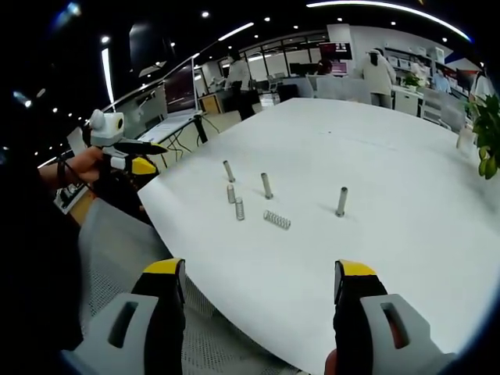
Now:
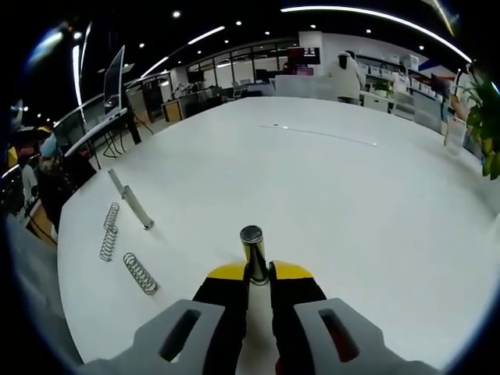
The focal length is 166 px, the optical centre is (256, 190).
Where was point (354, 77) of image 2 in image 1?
[385, 75]
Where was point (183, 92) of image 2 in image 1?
[218, 86]
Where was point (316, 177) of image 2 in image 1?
[360, 171]
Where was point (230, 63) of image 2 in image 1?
[262, 57]
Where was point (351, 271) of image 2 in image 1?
[378, 215]
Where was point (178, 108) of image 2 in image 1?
[215, 101]
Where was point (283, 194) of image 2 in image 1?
[344, 179]
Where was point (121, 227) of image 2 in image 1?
[243, 199]
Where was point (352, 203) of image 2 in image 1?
[379, 186]
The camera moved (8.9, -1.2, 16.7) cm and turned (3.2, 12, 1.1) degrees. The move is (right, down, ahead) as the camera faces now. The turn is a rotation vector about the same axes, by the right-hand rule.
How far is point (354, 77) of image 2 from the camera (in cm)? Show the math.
In image 1: (385, 75)
Lens distortion: too large to triangulate
Depth ~ 152.1 cm
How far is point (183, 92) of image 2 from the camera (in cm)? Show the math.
In image 1: (218, 86)
Lens distortion: too large to triangulate
Depth ~ 426.7 cm
